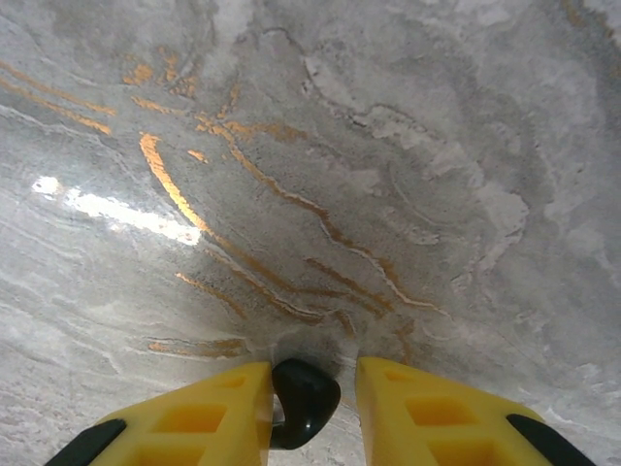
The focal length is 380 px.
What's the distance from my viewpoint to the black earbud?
8.6 centimetres, roughly.
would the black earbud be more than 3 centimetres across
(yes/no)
no
